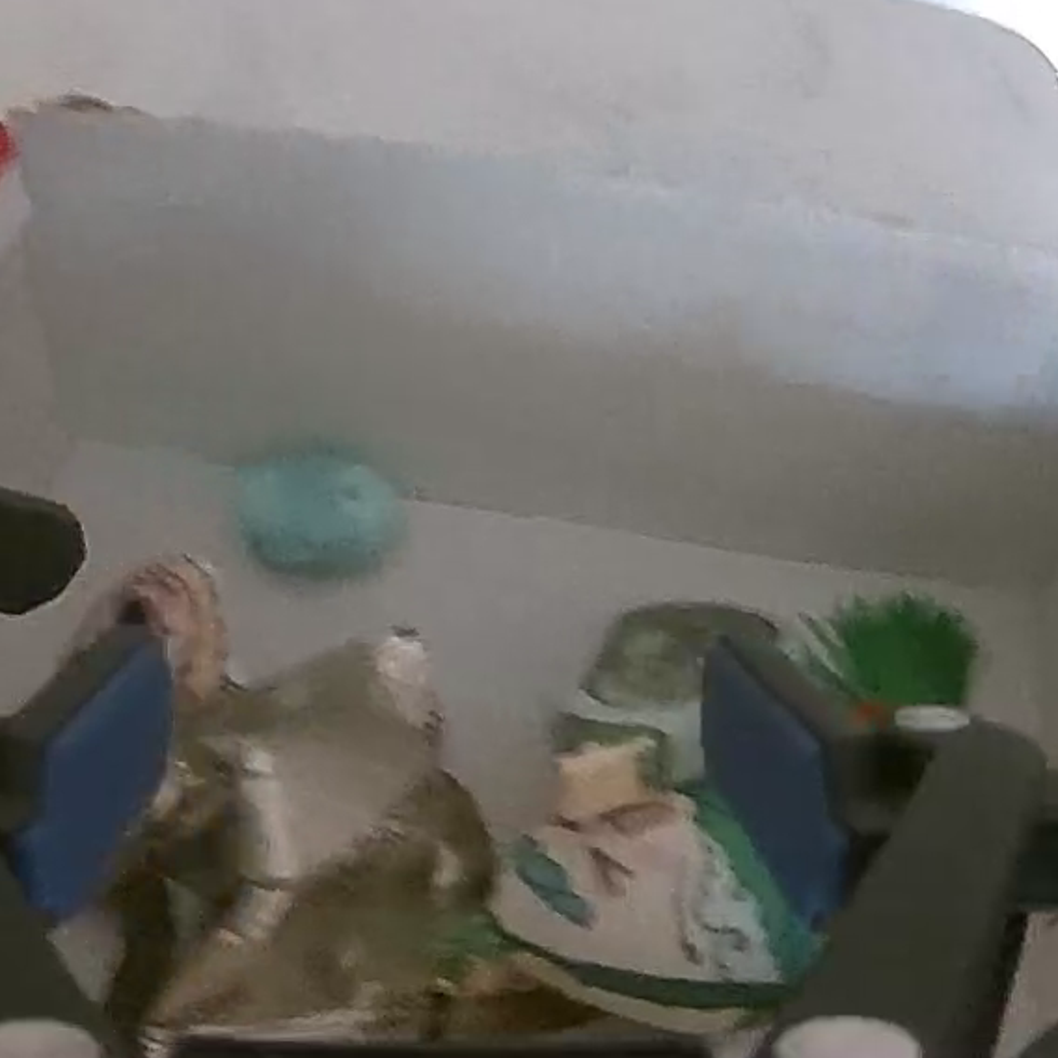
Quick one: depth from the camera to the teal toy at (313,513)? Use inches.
13.6in.
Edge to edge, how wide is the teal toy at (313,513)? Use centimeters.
4.4cm.
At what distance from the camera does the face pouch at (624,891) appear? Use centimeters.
23.4cm.
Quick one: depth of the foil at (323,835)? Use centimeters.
24.7cm.
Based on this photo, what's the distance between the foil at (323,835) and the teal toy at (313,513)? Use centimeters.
11.0cm.
